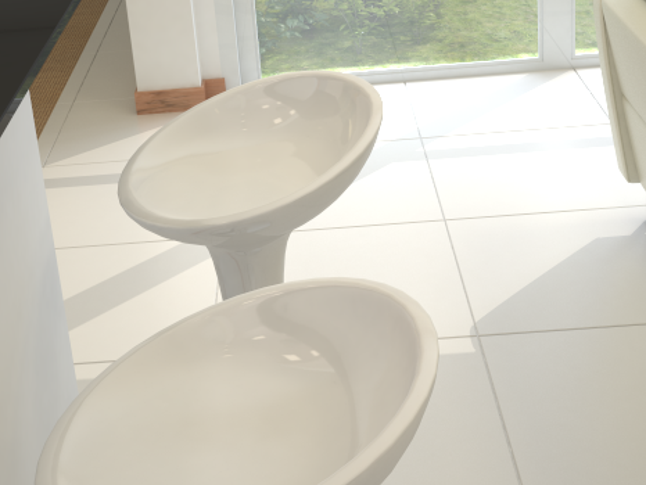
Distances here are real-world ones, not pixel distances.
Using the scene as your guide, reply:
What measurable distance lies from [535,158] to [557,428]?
1.57 m

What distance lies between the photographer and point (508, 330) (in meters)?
3.26

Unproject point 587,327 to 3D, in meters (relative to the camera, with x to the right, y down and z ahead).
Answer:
(0.68, 0.22, 3.25)

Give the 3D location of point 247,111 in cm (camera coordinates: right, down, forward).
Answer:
(-13, -23, 217)

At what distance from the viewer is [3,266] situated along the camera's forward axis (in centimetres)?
180

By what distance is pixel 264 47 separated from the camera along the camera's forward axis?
197 inches

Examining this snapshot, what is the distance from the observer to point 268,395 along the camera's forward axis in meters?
1.45

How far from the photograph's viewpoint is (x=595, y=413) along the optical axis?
115 inches

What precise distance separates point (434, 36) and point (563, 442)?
253 centimetres

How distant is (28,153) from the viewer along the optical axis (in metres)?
1.99

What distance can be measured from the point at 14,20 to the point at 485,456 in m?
1.51

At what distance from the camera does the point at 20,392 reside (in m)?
1.86

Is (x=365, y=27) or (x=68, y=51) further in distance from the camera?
(x=68, y=51)

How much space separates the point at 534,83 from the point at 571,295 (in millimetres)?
1732

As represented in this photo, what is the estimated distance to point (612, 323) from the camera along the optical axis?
326 cm

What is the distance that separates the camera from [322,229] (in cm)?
388

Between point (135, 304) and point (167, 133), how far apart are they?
4.80 ft

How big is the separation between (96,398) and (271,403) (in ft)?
0.67

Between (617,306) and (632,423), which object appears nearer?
(632,423)

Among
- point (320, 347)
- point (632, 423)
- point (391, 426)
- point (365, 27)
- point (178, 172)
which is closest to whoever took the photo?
point (391, 426)

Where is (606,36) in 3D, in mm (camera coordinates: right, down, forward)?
(798, -580, 3448)

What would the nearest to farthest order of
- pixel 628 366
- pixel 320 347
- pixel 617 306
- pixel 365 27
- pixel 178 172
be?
pixel 320 347, pixel 178 172, pixel 628 366, pixel 617 306, pixel 365 27
